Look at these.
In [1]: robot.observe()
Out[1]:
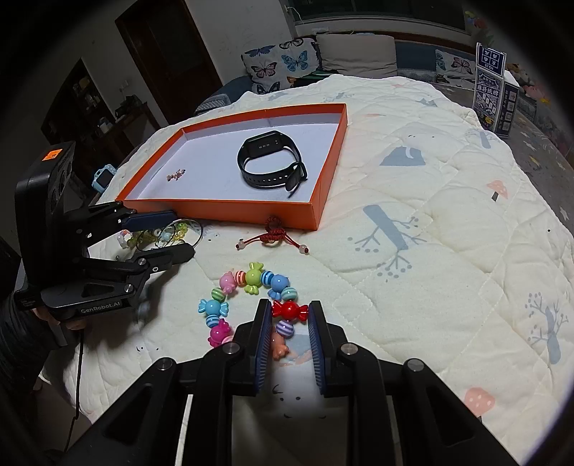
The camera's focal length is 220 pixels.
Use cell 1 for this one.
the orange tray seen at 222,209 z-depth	0.178 m
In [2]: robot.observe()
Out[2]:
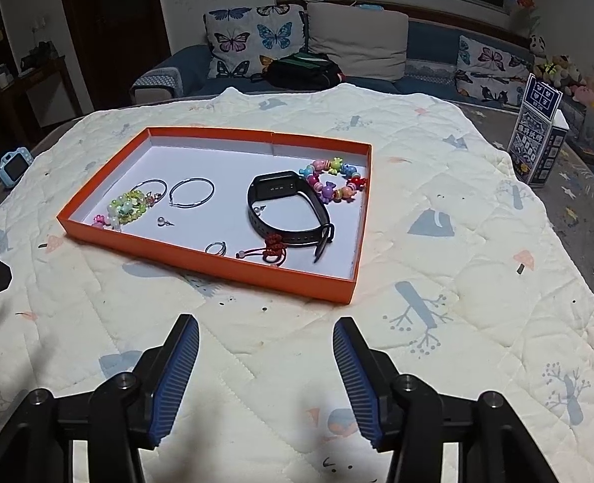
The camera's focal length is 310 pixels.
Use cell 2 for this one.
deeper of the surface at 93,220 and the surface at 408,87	the surface at 408,87
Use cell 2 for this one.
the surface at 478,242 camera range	0.253 m
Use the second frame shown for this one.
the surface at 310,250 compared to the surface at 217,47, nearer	the surface at 310,250
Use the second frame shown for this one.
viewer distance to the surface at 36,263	0.245 m
